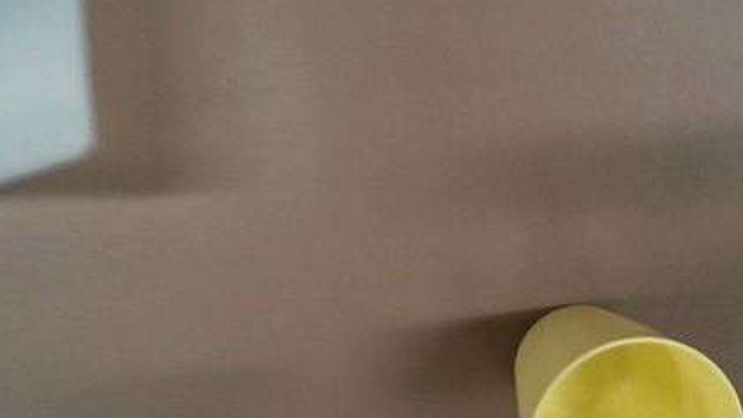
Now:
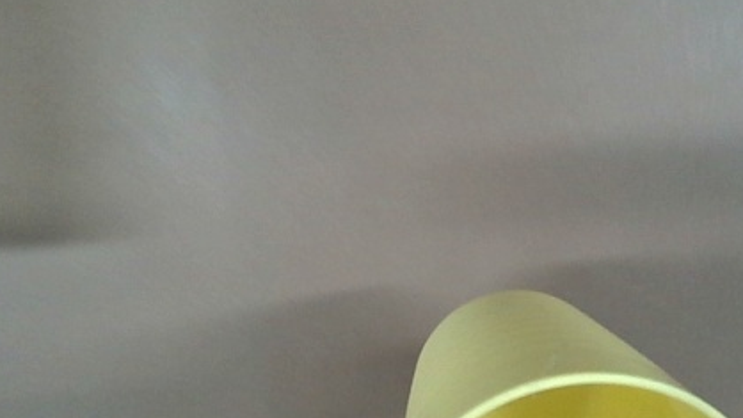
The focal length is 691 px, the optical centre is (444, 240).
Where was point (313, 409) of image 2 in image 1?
[385, 346]
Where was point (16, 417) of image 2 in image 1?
[123, 346]
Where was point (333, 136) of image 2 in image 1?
[409, 99]
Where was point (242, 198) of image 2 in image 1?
[327, 154]
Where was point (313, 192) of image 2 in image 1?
[391, 150]
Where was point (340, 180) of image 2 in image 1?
[415, 139]
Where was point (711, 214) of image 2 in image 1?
out of view
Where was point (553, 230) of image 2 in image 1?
[603, 188]
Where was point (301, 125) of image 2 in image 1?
[381, 89]
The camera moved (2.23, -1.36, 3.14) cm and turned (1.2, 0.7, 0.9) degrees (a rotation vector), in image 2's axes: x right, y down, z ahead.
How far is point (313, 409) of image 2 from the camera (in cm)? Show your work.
In image 1: (385, 346)
Lens distortion: small
Corrected for the turn = (385, 346) rotated by (-1.2, -0.7, -0.9) degrees = (378, 362)
Parallax in x = 378 - 313 = 65 px
Pixels from centre = 378 - 444 = -66 px
Depth = (focal length * move right - pixels from centre * move ahead) / parallax = (691 * 2.23 - (-66) * 3.14) / 65 = (1540.93 - (-207.24)) / 65 = 1748.17 / 65 = 26.9 cm
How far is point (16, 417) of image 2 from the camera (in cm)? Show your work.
In image 1: (123, 346)
Lens distortion: small
Corrected for the turn = (123, 346) rotated by (-1.2, -0.7, -0.9) degrees = (113, 367)
Parallax in x = 113 - 16 = 97 px
Pixels from centre = 113 - 444 = -331 px
Depth = (focal length * move right - pixels from centre * move ahead) / parallax = (691 * 2.23 - (-331) * 3.14) / 97 = (1540.93 - (-1039.34)) / 97 = 2580.27 / 97 = 26.6 cm
